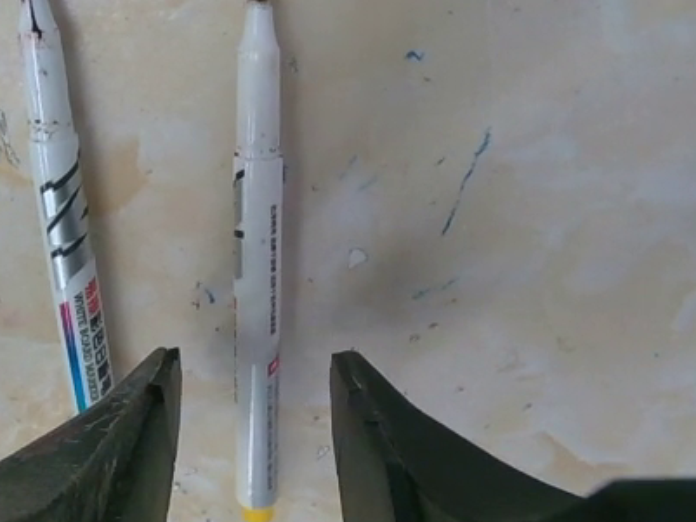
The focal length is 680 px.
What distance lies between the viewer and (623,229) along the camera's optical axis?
155 millimetres

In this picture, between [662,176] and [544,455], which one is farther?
[544,455]

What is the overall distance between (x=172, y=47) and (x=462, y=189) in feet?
0.218

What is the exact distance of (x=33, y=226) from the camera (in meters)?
0.145

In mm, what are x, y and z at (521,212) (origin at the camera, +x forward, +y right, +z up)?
(151, 37, 10)

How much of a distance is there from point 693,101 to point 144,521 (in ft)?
0.424

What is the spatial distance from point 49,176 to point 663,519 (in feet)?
0.411

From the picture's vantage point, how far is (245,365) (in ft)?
0.515

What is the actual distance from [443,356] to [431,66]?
6.9cm

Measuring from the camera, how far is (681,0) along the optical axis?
134 mm

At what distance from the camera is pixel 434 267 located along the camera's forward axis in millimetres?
156

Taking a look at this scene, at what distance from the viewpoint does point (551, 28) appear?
134 mm

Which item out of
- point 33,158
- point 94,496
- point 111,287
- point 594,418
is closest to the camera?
point 94,496

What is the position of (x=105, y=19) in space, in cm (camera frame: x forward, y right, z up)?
(12.7, -4.7, 4.7)

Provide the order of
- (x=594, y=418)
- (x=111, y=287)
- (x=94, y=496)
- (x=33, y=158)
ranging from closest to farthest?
(x=94, y=496)
(x=33, y=158)
(x=111, y=287)
(x=594, y=418)

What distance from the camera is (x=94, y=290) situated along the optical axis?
0.146 meters

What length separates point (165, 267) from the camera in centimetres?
15.2

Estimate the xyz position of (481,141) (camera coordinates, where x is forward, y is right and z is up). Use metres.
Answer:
(0.144, 0.027, 0.025)

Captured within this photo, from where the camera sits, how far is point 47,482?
72mm

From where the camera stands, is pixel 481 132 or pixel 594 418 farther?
pixel 594 418

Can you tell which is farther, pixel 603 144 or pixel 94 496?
pixel 603 144

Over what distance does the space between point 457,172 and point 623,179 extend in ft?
0.116
